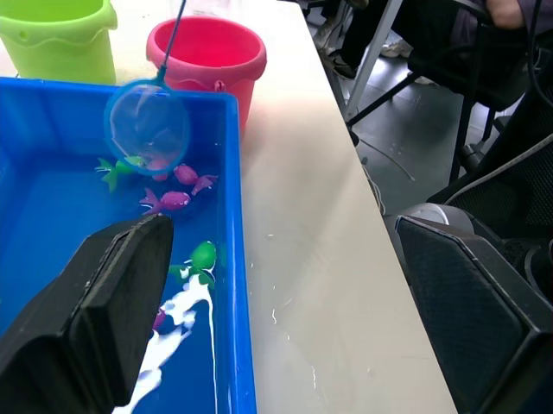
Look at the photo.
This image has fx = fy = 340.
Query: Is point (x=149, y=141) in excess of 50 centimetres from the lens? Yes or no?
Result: No.
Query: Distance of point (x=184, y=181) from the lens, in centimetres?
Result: Approximately 28.4 centimetres.
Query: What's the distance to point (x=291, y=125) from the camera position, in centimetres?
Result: Approximately 40.7 centimetres.
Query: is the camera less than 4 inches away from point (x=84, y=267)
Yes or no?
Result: Yes.
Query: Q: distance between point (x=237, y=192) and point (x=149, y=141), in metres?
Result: Approximately 0.098 metres.
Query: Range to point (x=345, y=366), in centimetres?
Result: Approximately 22.8 centimetres.
